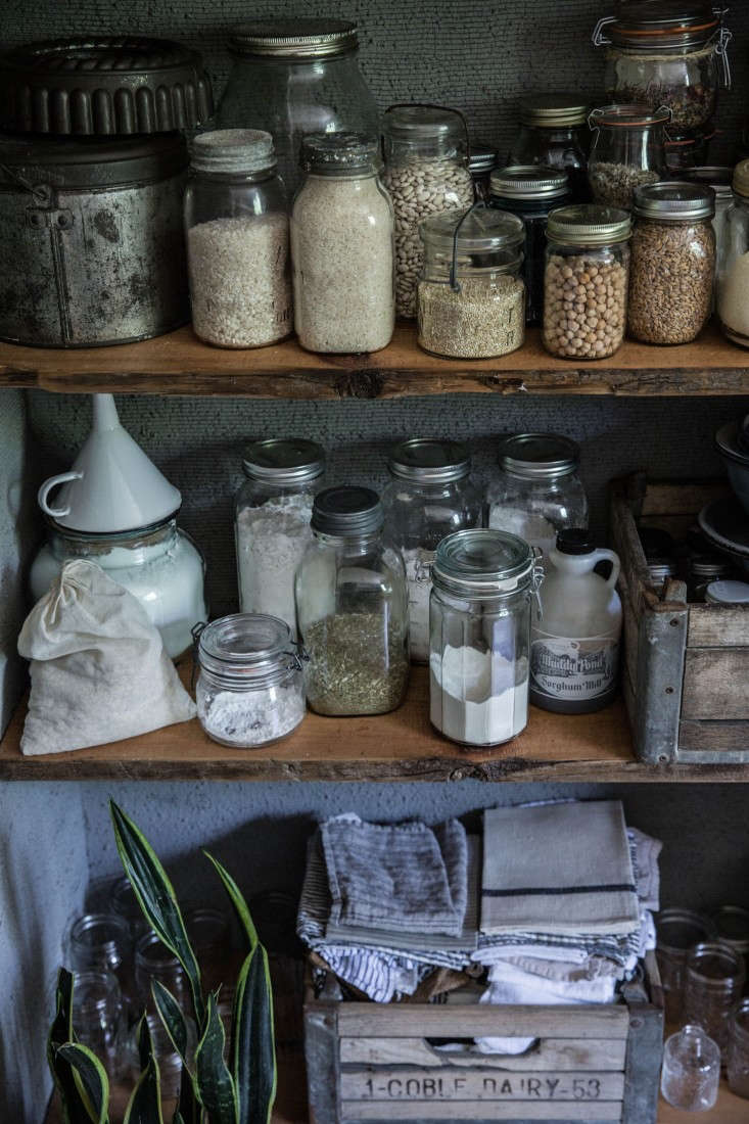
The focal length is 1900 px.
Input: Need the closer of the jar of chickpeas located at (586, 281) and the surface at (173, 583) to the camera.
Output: the jar of chickpeas located at (586, 281)
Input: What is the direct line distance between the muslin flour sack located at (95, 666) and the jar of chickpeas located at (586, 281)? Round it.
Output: roughly 0.5m
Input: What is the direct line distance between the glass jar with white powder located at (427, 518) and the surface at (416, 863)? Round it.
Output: roughly 0.4m
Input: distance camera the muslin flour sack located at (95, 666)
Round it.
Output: roughly 1.6m
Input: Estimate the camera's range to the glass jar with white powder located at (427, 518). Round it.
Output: roughly 1.7m
